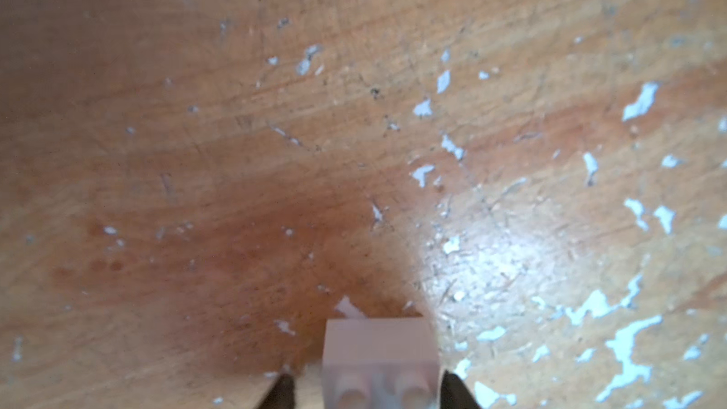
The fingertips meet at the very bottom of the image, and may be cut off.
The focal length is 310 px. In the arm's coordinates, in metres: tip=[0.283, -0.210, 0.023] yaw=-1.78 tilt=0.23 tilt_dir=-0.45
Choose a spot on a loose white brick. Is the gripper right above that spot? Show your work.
Loose white brick: pixel (376, 405)
Going straight down, the gripper lands at: (363, 388)
Gap right in the picture: about 0.003 m
Gap up in the picture: about 0.005 m (measured parallel to the ground, though from here the point appears below the landing spot)
Picture right, in the arm's axes = (cos(yaw), sin(yaw)) = (cos(-1.78), sin(-1.78)) = (-0.208, -0.978)
Picture up, in the arm's axes = (-sin(yaw), cos(yaw)) = (0.978, -0.208)
Move = gap right * picture right + gap up * picture up = 0.003 * (-0.208, -0.978) + 0.005 * (0.978, -0.208) = (0.004, -0.004) m
New position = tip + move = (0.283, -0.210) + (0.004, -0.004) = (0.287, -0.214) m
Distance to move = sqrt(0.004^2 + (-0.004)^2) = 0.006 m
Lined up (within 0.02 m)? 0.006 < 0.02, so yes
